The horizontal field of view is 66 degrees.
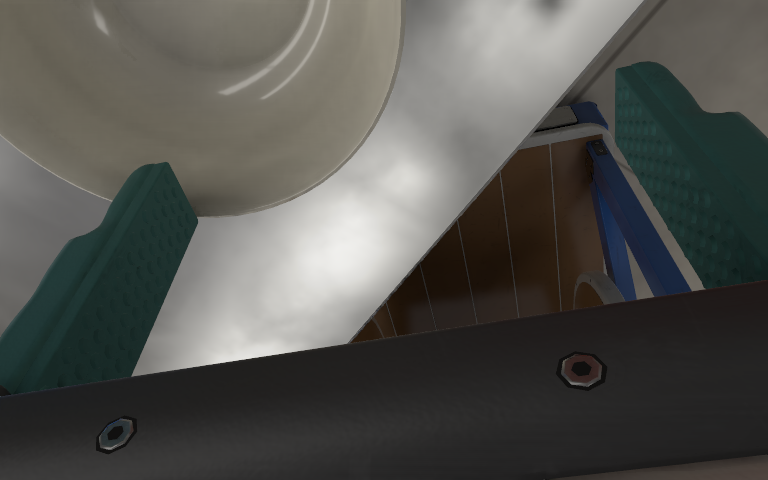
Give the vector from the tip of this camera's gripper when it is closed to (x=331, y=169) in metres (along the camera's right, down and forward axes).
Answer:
(-0.015, 0.004, 0.003)

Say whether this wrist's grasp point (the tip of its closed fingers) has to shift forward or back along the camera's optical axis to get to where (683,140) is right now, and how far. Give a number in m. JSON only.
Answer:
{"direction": "back", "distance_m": 0.043}

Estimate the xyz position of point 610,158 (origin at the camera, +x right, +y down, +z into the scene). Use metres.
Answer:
(0.355, -0.128, 0.933)

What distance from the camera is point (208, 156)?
0.177 metres

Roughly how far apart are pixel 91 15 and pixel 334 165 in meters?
0.085

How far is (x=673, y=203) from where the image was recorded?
0.113 meters

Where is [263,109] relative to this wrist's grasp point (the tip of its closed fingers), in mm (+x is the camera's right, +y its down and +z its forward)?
(-38, -17, 32)

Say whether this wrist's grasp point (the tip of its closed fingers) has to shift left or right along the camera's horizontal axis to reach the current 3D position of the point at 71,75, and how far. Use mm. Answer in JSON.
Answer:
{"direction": "left", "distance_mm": 89}

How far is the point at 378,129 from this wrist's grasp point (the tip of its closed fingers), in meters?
0.054

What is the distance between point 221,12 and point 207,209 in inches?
2.29

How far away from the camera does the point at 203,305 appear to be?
0.255m

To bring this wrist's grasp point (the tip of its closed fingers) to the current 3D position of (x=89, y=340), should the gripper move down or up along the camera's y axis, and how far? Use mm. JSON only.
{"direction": "down", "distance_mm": 41}

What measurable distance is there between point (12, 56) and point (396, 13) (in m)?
0.102

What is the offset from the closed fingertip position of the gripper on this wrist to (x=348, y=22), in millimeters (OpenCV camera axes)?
(-11, -38, 14)

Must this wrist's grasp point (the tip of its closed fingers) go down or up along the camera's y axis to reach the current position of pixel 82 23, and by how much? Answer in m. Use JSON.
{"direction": "up", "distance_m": 0.039}

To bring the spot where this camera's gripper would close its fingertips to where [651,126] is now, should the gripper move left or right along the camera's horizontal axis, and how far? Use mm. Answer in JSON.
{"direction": "right", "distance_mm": 52}

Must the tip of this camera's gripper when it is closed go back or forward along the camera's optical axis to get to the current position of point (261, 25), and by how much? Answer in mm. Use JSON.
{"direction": "forward", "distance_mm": 24}

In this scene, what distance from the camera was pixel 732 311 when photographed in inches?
2.37

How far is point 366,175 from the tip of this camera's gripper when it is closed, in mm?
64

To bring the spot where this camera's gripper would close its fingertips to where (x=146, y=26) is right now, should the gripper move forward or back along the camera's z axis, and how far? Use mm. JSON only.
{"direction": "forward", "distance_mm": 24}
